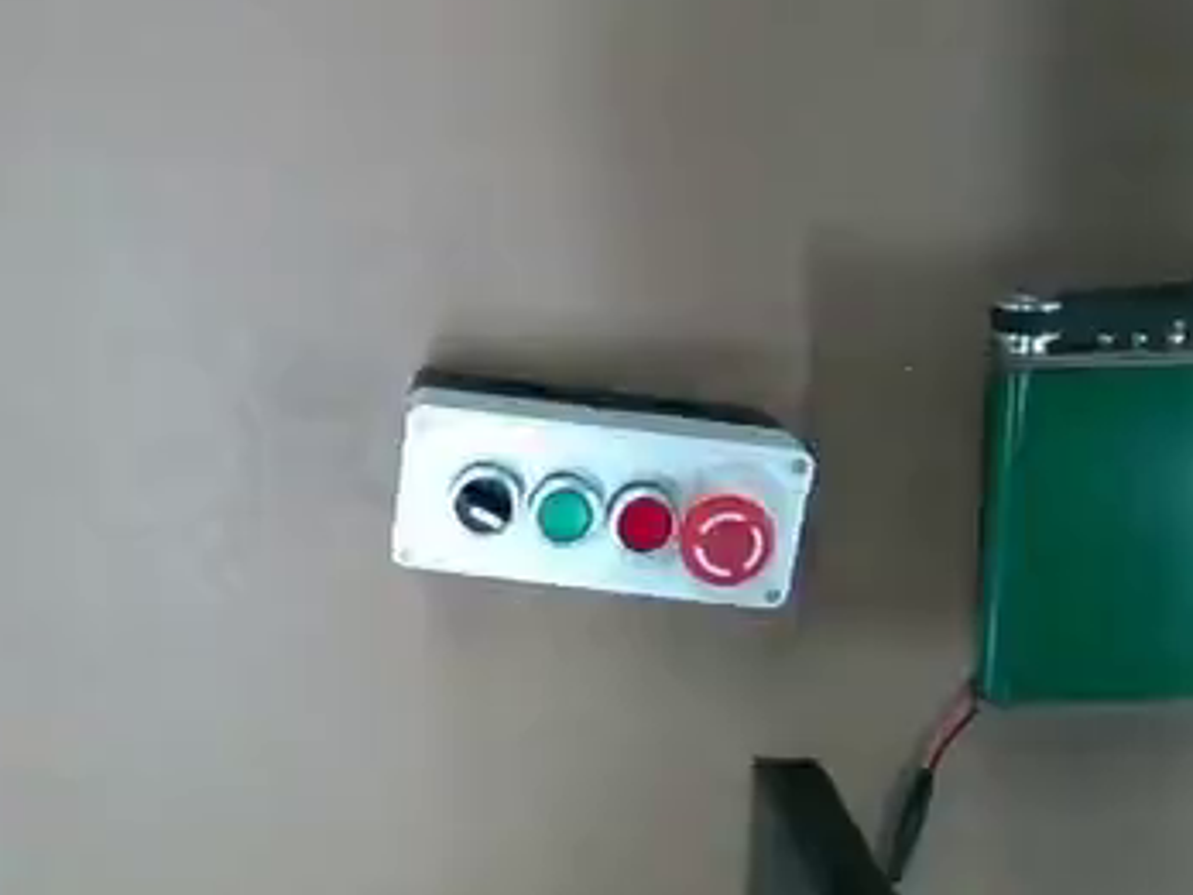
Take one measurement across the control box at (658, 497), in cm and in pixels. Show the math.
Physical span: about 17.0 cm
Edge pixels: (403, 468), (805, 515)
Span in the image = sqrt((805 - 403)^2 + (515 - 468)^2) = 405 px
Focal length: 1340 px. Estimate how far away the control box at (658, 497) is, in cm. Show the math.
Distance from the camera = focal length * physical span / span in the image = 1340 * 17.0 / 405 = 56.2 cm
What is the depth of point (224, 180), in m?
0.596
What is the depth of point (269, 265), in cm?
60.4
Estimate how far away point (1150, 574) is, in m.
0.570
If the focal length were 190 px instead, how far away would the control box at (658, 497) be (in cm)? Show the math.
Distance from the camera = focal length * physical span / span in the image = 190 * 17.0 / 405 = 8.0 cm
